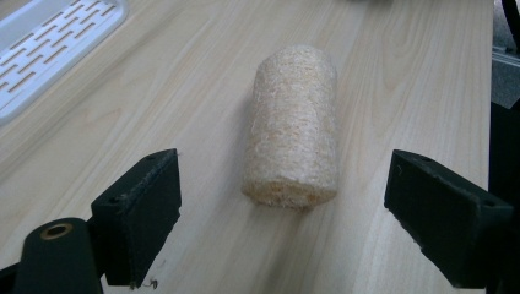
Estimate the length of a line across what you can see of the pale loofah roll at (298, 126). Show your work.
True span ≈ 4.1 cm
Edge pixels: (251, 121), (335, 130)
Span in the image = √((335 − 251)² + (130 − 121)²) = 84 px
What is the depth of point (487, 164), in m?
0.165
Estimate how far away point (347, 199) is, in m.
0.154
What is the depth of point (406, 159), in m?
0.084
